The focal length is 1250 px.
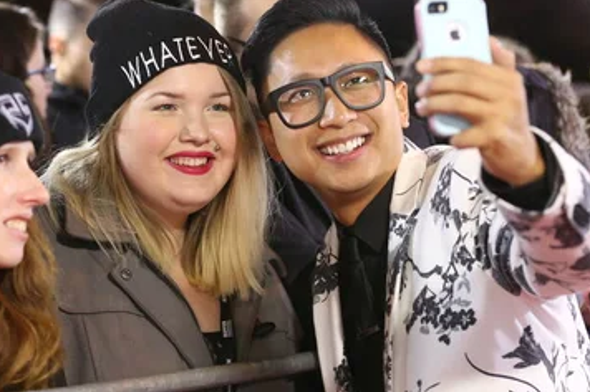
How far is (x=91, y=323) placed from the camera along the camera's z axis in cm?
245

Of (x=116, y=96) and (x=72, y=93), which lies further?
(x=72, y=93)

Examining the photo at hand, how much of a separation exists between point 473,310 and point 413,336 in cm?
14

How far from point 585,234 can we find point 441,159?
0.53m

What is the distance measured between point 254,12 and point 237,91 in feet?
2.84

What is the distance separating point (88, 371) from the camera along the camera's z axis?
241 cm

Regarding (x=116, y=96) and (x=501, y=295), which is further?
(x=116, y=96)

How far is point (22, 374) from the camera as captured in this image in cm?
218

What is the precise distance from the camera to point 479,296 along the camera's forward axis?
84.4 inches

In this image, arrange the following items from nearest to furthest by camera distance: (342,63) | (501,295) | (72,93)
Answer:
(501,295)
(342,63)
(72,93)

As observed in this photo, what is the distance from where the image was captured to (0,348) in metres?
2.12

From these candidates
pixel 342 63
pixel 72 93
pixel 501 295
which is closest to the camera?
pixel 501 295

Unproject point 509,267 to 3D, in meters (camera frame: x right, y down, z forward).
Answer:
(0.35, 0.12, 2.03)

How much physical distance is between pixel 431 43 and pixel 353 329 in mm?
851

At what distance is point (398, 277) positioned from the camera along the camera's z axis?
2310mm

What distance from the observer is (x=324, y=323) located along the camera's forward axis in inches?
99.1

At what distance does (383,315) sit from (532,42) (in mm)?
17856

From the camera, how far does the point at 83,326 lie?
2.44m

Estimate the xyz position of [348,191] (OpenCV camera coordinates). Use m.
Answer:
(0.11, -0.01, 2.45)

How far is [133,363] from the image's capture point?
96.8 inches

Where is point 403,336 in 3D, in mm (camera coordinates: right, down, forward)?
(198, 256, 2272)

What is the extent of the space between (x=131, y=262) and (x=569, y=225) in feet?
3.33

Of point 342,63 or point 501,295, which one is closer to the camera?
point 501,295
